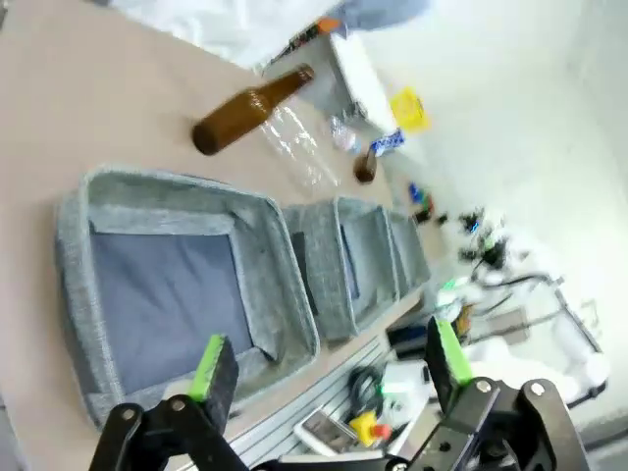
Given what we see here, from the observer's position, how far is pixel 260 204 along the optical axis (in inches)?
18.35

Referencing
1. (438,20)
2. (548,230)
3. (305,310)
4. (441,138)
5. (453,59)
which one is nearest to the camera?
(305,310)

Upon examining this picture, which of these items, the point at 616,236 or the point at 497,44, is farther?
the point at 616,236

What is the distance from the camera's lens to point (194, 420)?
0.09 m

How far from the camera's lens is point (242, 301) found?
45.7 centimetres

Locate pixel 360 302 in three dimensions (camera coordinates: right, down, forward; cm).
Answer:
(9.8, 12.9, 73.1)

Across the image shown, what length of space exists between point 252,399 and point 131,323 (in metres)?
0.14

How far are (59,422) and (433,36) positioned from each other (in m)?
2.81

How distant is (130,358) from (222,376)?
0.793 feet

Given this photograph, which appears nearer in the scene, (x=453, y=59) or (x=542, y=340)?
(x=453, y=59)

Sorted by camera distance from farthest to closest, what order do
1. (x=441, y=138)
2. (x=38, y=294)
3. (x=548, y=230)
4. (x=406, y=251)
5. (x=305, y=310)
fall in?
(x=441, y=138) → (x=548, y=230) → (x=406, y=251) → (x=305, y=310) → (x=38, y=294)

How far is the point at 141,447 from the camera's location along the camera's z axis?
8.0 centimetres

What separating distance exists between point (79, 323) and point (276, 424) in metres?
0.50

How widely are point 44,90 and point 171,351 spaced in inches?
12.56

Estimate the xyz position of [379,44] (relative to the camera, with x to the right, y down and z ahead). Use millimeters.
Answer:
(475, -1426, 2278)

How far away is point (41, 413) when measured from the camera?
201 mm

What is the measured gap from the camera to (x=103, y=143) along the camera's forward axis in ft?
1.11

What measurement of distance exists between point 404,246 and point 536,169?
270.3cm

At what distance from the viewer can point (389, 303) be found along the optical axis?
71.4 cm

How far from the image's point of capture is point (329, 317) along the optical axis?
51.9 cm

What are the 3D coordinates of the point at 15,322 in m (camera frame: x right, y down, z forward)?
(-0.244, 0.067, 0.210)

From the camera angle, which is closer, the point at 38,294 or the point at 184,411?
the point at 184,411

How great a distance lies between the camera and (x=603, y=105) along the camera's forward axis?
223.5 centimetres
